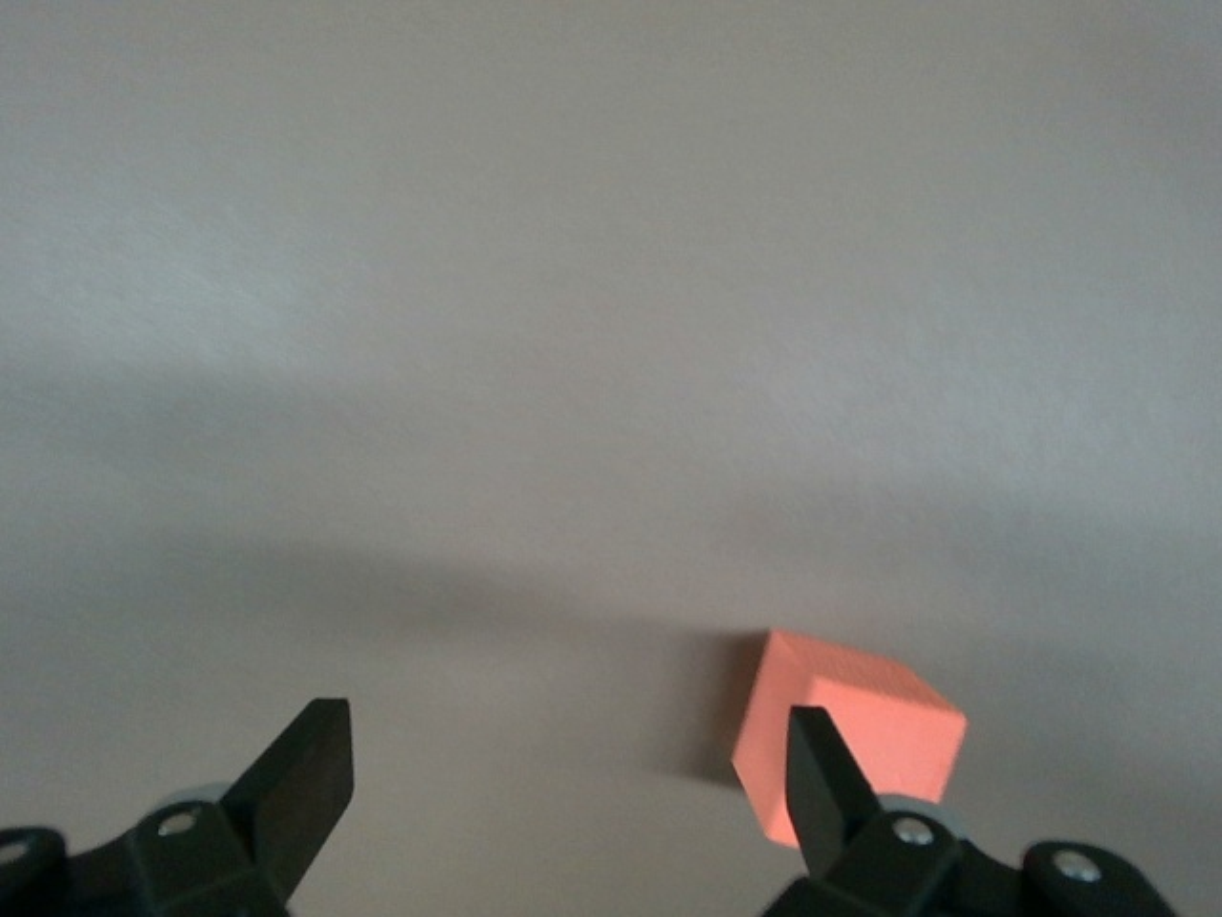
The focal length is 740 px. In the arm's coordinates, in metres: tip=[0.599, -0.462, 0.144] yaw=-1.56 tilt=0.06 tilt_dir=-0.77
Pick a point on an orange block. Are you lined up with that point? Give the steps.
Orange block: pixel (902, 730)
Where the gripper would land: (579, 598)
Error right in the picture ≈ 0.114 m
Error up in the picture ≈ -0.037 m
Picture right, in the arm's axes = (cos(yaw), sin(yaw)) = (cos(-1.56), sin(-1.56)) = (0.011, -1.000)
Picture up, in the arm's axes = (-sin(yaw), cos(yaw)) = (1.000, 0.011)
Move = error right × picture right + error up × picture up = 0.114 × (0.011, -1.000) + (-0.037) × (1.000, 0.011) = (-0.036, -0.114) m
New position = tip + move = (0.599, -0.462) + (-0.036, -0.114) = (0.563, -0.576) m
Distance to move = √((-0.036)² + (-0.114)²) = 0.120 m
Lined up (within 0.02 m)? 0.120 ≥ 0.02, so no
